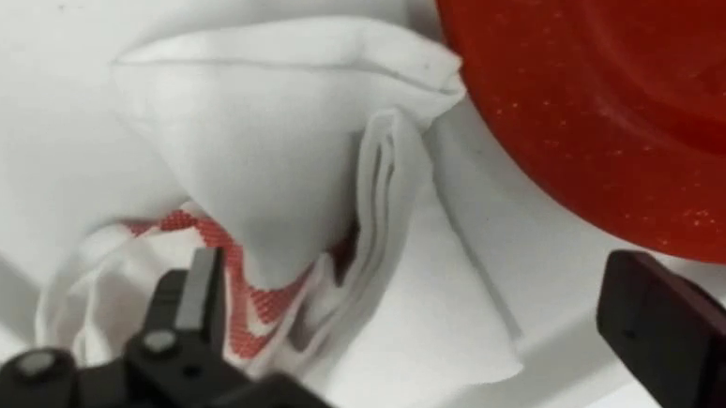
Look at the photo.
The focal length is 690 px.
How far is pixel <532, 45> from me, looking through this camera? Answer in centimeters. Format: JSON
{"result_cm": 21.1}

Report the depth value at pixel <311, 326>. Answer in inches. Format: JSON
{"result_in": 9.2}

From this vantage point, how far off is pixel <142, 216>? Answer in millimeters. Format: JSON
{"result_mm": 242}

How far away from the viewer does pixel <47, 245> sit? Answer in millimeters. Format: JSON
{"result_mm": 242}

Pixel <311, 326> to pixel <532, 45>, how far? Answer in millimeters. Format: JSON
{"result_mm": 114}

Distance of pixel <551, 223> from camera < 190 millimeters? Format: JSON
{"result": false}

